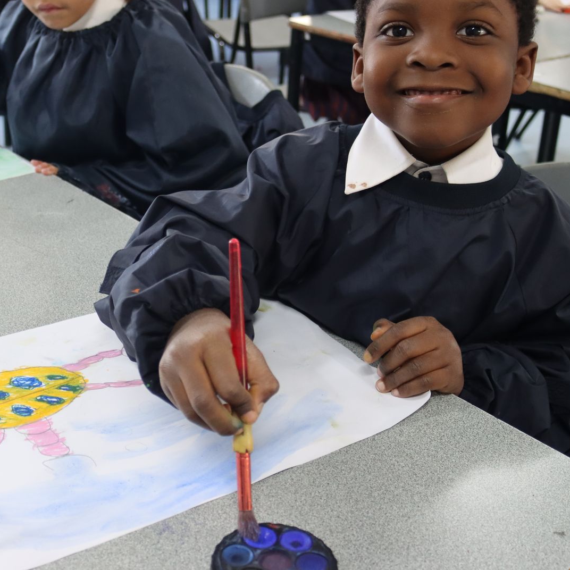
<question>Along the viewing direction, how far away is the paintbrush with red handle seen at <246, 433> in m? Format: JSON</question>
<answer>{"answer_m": 0.905}</answer>
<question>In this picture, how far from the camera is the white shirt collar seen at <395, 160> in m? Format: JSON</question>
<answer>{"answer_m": 1.098}</answer>
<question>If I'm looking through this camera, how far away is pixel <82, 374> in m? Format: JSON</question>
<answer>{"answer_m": 1.034}</answer>
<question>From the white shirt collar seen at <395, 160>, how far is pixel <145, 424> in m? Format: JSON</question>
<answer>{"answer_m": 0.306}</answer>
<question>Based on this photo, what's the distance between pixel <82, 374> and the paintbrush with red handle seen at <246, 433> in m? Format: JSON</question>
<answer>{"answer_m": 0.178}</answer>
